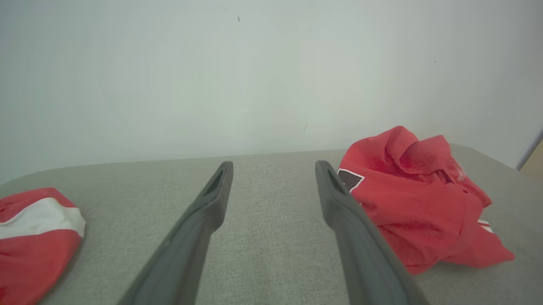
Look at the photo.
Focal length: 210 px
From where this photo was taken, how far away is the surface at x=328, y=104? approximately 22.3 in
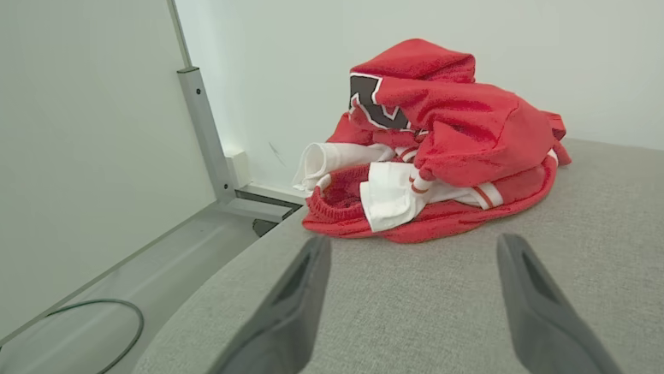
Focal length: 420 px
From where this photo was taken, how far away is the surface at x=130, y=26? approximately 32.2 in
